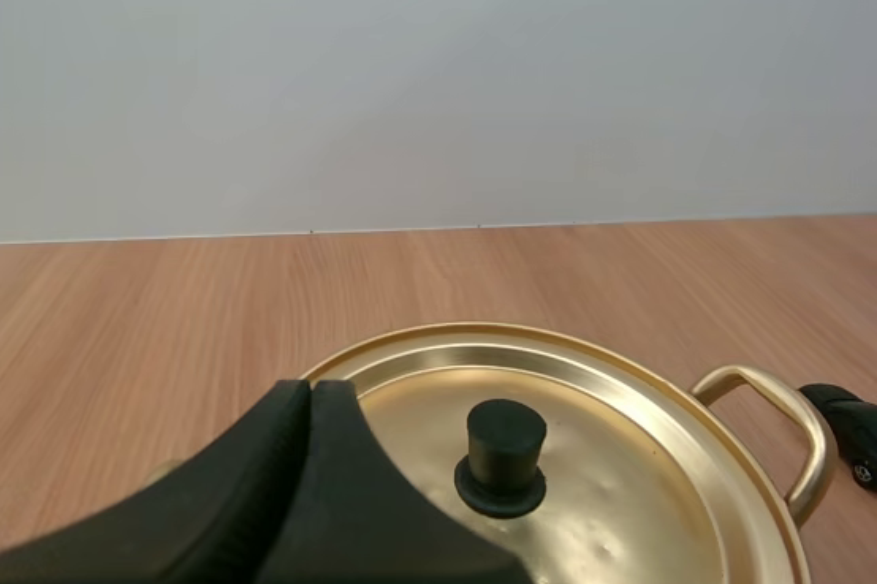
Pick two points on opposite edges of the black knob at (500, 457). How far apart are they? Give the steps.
Real span ≈ 3.3 cm
Endpoints: (500, 399), (500, 518)
Apparent span = 518 - 399 = 119 px
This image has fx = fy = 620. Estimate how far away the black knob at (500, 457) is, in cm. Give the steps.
Distance from the camera = focal length · real span / apparent span = 620 · 3.3 / 119 = 17.2 cm
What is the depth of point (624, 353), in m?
0.367
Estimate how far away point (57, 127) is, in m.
0.442
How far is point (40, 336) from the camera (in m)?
0.383
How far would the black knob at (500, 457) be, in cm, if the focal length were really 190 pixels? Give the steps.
Distance from the camera = focal length · real span / apparent span = 190 · 3.3 / 119 = 5.3 cm
